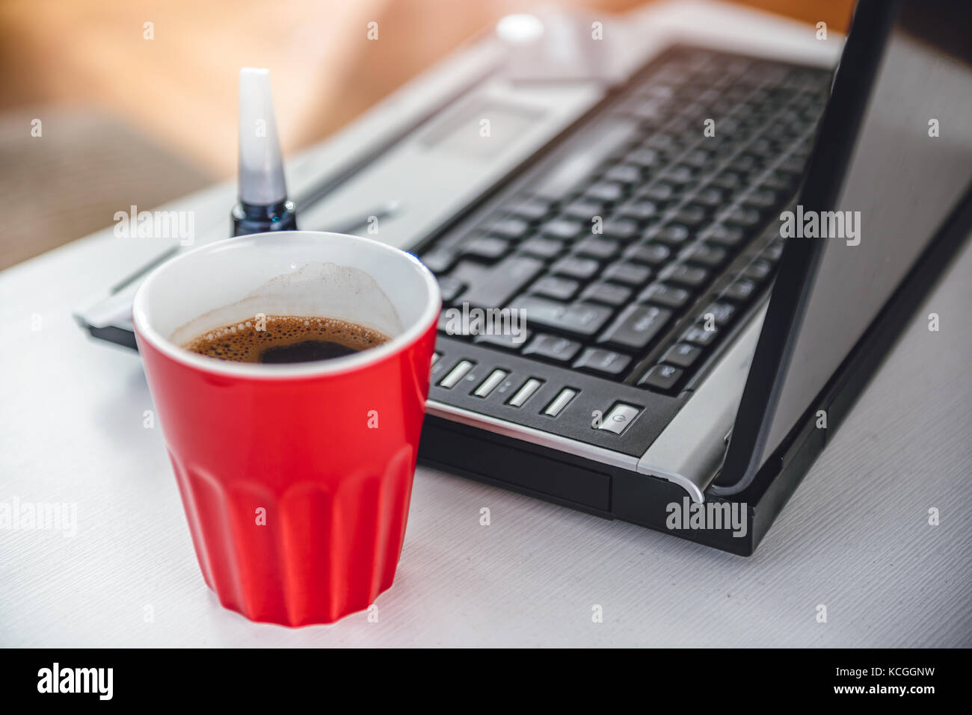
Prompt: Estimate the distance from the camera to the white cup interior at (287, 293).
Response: 16.6 in

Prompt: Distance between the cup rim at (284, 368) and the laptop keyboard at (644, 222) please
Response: 10.0 in

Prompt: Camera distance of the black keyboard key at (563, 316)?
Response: 19.9 in

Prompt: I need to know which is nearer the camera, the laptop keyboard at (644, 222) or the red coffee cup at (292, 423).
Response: The red coffee cup

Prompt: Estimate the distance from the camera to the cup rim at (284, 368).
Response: 14.2 in

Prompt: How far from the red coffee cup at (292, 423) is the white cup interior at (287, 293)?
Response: 2.5 in

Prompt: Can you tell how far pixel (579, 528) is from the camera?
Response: 17.9 in

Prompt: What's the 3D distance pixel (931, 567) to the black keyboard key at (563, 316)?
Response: 5.8 in

